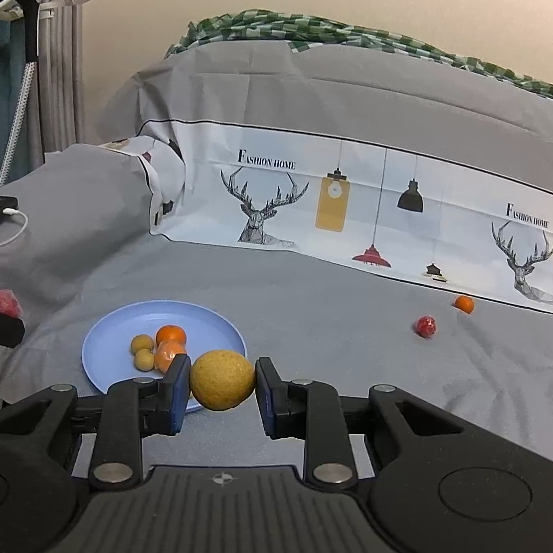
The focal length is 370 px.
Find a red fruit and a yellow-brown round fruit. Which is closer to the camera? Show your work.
Red fruit: pixel (426, 326), depth ~ 50.4 cm
Yellow-brown round fruit: pixel (221, 376), depth ~ 12.5 cm
Depths: 12.5 < 50.4
Closer: yellow-brown round fruit
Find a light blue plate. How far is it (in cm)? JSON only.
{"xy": [107, 358], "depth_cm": 43.7}
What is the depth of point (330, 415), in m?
0.08
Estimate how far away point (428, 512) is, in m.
0.04
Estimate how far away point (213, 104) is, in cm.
77.6
